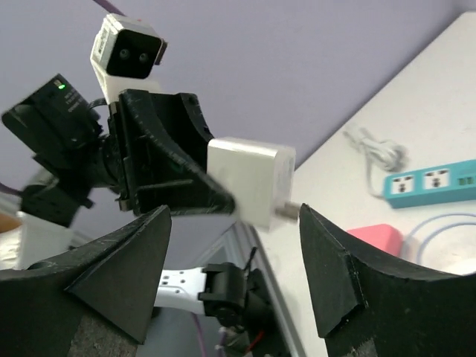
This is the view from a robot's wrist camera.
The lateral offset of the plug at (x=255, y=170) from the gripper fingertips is 1.2 centimetres to the right.
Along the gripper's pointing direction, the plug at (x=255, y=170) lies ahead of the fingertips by 4.0 centimetres.
